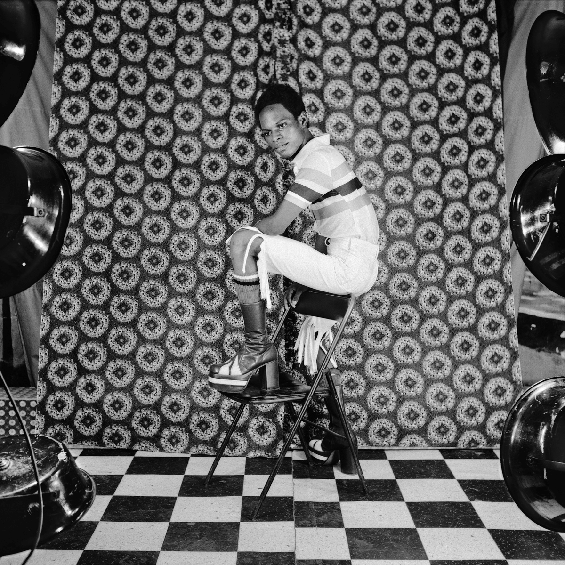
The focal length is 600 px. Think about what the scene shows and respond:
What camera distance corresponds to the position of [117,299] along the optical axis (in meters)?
3.20

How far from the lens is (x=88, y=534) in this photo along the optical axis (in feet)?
7.66

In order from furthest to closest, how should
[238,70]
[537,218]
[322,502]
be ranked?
[238,70] → [322,502] → [537,218]

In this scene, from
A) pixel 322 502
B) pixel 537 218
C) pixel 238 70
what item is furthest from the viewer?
pixel 238 70

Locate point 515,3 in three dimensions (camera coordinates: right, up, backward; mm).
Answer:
(1294, 1553, -3332)

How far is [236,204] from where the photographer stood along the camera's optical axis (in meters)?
3.11

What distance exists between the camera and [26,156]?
5.35ft

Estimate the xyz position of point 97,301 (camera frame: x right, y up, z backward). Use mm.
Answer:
(-990, -102, -3211)

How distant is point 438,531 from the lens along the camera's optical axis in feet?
7.80

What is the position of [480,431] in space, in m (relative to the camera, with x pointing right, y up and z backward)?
(1.07, -0.80, -3.23)

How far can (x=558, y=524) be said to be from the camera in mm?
1650

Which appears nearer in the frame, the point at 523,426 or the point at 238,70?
the point at 523,426

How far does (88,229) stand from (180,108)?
81 centimetres

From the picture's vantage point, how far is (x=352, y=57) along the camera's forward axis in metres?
3.13

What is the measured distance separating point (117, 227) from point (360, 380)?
154 cm

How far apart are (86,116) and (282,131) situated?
1.19 metres

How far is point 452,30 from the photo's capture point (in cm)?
315

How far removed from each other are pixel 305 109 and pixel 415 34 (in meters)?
0.72

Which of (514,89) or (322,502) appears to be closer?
(322,502)

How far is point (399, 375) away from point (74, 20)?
258 centimetres

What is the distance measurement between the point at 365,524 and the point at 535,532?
0.66 m

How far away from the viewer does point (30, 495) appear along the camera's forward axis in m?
1.59

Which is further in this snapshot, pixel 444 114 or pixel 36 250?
pixel 444 114
